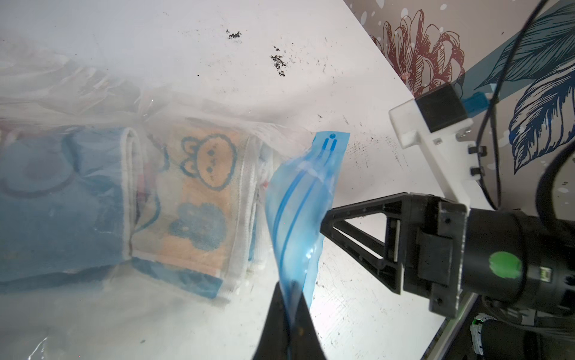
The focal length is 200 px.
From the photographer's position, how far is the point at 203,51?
1.112 feet

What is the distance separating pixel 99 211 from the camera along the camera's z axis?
0.643ft

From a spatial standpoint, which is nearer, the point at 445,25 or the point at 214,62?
the point at 214,62

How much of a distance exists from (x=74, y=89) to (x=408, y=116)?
387 mm

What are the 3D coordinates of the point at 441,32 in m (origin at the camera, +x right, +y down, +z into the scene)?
(0.337, -0.291, 0.436)

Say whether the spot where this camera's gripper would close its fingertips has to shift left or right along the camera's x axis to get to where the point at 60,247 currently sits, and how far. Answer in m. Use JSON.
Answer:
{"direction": "left", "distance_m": 0.206}

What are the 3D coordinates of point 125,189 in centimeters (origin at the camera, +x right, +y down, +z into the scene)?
(-16.5, 1.3, 20.7)

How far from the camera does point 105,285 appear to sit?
0.207 metres

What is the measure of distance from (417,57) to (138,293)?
2.228ft

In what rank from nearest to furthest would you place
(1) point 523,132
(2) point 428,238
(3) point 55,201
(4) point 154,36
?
(2) point 428,238, (3) point 55,201, (4) point 154,36, (1) point 523,132

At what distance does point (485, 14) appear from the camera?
37.2 centimetres

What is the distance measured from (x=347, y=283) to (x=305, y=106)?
277mm

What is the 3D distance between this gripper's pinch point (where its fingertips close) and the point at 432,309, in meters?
0.096

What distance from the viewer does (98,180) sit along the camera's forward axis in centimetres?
20.1

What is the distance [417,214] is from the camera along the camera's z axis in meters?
0.137

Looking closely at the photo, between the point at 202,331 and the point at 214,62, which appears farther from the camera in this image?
the point at 214,62

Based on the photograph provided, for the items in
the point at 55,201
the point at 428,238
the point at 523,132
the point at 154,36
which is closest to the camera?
the point at 428,238

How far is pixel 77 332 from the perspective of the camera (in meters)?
0.191

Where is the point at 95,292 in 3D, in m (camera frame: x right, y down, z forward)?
(-0.192, 0.110, 0.203)

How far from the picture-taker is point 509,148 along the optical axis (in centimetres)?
42.6

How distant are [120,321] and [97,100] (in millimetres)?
250

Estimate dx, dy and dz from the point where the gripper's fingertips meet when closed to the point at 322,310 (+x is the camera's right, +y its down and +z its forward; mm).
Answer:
(46, 113, 166)

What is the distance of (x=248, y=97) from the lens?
33.6 cm

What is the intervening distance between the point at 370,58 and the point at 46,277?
622 millimetres

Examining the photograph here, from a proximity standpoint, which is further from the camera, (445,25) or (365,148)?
(445,25)

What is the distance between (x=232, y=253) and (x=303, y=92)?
286 millimetres

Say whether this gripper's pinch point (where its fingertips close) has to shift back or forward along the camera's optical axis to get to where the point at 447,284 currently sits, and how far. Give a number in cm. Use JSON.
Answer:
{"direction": "forward", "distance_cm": 2.5}
